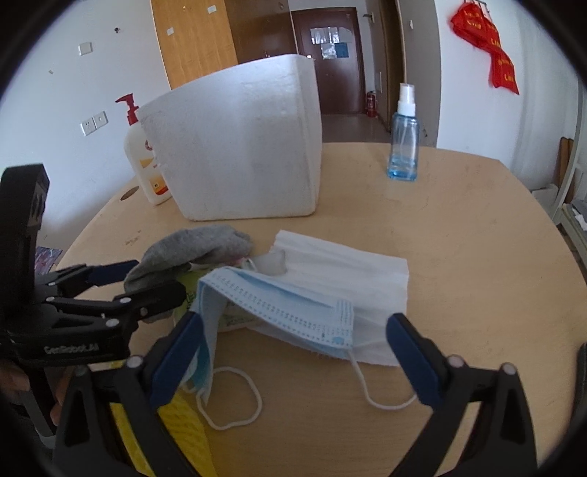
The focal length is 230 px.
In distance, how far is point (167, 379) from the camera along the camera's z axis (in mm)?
65

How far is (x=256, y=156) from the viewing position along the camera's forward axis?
186 millimetres

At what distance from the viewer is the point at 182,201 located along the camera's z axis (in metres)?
0.240

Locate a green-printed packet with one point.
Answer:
(191, 293)

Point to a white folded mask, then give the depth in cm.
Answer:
(349, 279), 16.4 cm

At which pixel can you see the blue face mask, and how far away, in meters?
[279,305], 0.122 meters

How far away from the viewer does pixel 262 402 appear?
0.380 ft

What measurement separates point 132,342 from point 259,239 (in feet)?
0.534

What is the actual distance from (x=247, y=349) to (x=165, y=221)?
0.233 metres

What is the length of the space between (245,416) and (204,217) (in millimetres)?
218

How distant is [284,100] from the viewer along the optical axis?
14.5 cm

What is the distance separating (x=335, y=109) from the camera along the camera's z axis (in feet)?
10.577

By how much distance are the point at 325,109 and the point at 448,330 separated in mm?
3996

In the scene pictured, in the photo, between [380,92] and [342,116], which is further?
[342,116]

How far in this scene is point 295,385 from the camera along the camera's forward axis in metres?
0.122

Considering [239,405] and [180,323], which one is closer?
[180,323]

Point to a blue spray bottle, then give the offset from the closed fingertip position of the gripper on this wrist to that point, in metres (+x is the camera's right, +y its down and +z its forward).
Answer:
(403, 147), offset (0.133, -0.162, 0.103)

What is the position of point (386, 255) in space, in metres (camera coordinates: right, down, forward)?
(0.079, 0.005, 0.183)

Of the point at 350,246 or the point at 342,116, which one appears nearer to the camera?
the point at 350,246

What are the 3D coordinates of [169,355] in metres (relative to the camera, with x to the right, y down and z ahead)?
(-0.048, 0.041, 0.070)

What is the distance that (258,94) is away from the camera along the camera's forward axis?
0.143 m
